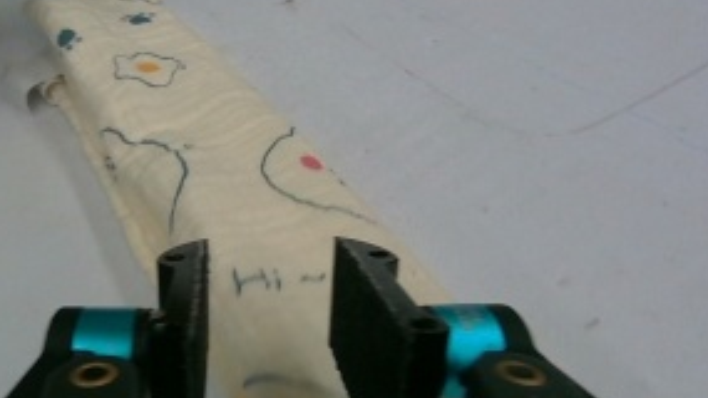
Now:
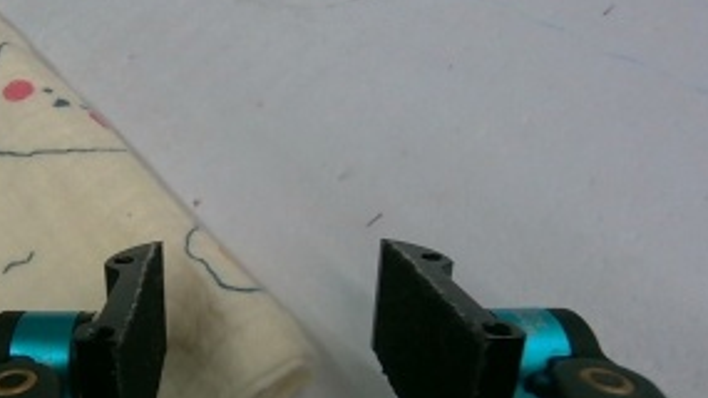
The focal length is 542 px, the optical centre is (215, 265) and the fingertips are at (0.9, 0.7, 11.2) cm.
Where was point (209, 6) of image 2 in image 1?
[437, 118]
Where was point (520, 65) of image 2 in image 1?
out of view
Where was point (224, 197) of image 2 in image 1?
[455, 281]
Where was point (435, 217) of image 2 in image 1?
[651, 331]
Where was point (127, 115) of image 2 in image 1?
[367, 199]
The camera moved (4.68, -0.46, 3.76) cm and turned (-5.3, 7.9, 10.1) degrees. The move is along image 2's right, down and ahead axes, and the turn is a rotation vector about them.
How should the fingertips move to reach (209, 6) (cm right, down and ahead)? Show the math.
Same point in image 1: (437, 118)
Lens distortion: small
With the camera's turn undone = (437, 118) rotated by (5.3, -7.9, -10.1) degrees = (327, 40)
Shift in x = 327 - 209 = 118 px
Pixels from centre = 327 - 215 = 112 px
Depth = (focal length * move right - pixels from centre * move ahead) / shift = (542 * 4.68 - 112 * 3.76) / 118 = (2536.56 - 421.12) / 118 = 2115.44 / 118 = 17.9 cm
Right of the camera = (x - centre x) * depth / focal length = (209 - 215) * 17.9 / 542 = -0.2 cm
Down from the camera = (y - centre y) * depth / focal length = (6 - 265) * 17.9 / 542 = -8.6 cm
Offset = (right, down, depth) - fingertips = (-0.2, -8.6, 17.9) - (0.9, 0.7, 11.2) = (-1.1, -9.3, 6.7) cm
If I closed now, would that point be between the fingertips? no
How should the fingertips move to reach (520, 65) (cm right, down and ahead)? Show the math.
Same point in image 1: out of view, so can't triangulate
Depth ≈ 13.8 cm
Right of the camera = (x - centre x) * depth / focal length = (520 - 215) * 13.8 / 542 = 7.8 cm
Down from the camera = (y - centre y) * depth / focal length = (65 - 265) * 13.8 / 542 = -5.1 cm
Offset = (right, down, depth) - fingertips = (7.8, -5.1, 13.8) - (0.9, 0.7, 11.2) = (6.9, -5.8, 2.6) cm
If I closed now, would that point be between the fingertips? no
